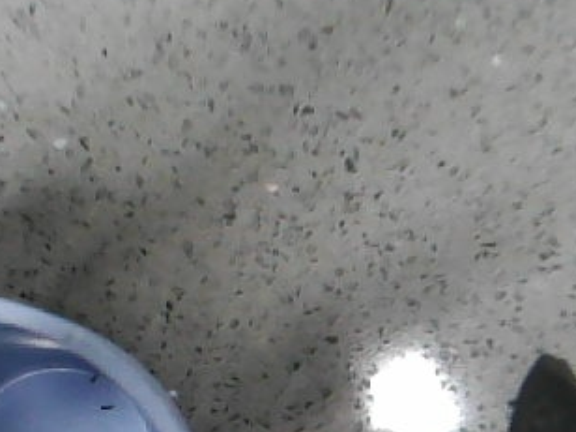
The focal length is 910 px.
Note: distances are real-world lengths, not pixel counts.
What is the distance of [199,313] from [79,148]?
0.169ft

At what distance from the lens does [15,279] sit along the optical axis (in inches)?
8.82

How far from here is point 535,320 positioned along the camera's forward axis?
0.756ft

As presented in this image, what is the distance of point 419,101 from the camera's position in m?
0.236

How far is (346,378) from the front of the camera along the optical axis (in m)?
0.227

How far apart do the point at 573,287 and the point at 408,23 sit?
7.8cm

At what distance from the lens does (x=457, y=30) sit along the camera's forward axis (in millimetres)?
239

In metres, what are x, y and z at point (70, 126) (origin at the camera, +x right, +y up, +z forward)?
(-0.055, 0.023, 0.230)

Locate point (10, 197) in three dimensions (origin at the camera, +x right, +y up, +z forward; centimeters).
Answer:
(-7.0, 0.5, 22.7)

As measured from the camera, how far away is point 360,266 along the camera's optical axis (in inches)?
9.06

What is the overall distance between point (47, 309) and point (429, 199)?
9.9cm

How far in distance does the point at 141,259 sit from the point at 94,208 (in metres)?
0.017

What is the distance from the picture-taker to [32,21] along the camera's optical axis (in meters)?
0.233

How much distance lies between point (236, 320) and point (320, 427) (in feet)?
0.110

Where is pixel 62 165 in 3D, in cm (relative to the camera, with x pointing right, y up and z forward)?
(-5.7, 1.3, 22.9)

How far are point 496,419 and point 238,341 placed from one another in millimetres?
66

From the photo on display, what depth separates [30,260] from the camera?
0.738ft

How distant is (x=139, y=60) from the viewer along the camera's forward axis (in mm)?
234
